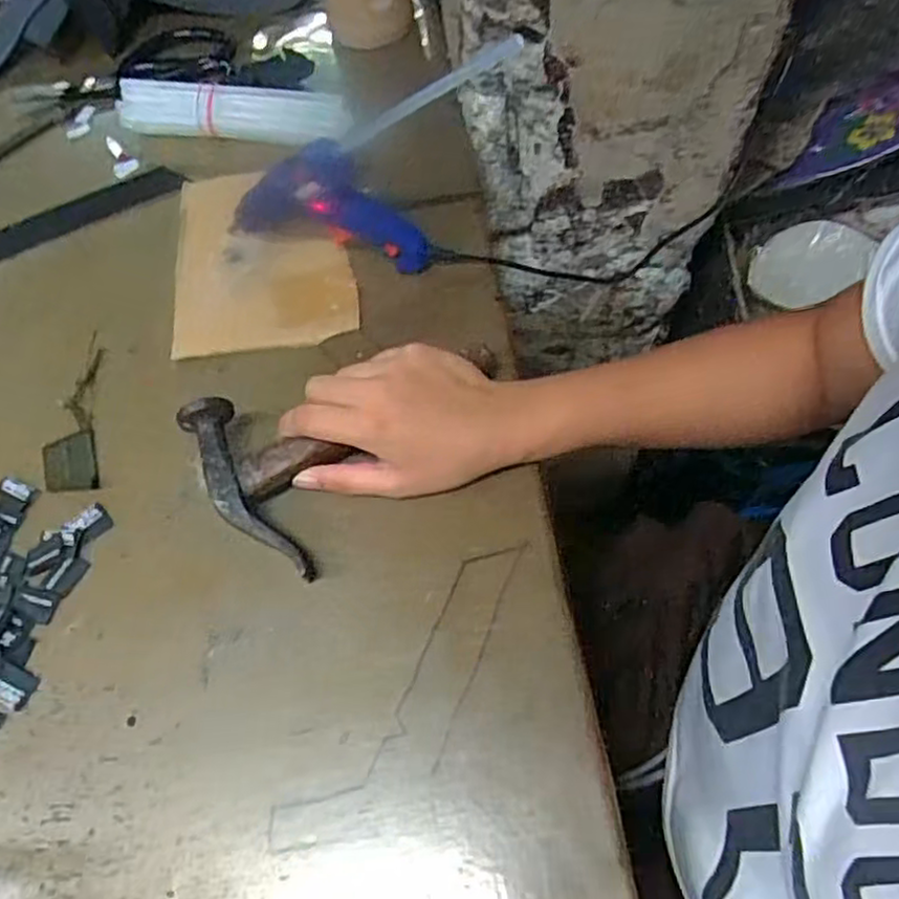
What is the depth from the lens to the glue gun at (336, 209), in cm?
48.1
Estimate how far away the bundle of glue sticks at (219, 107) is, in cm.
58.3
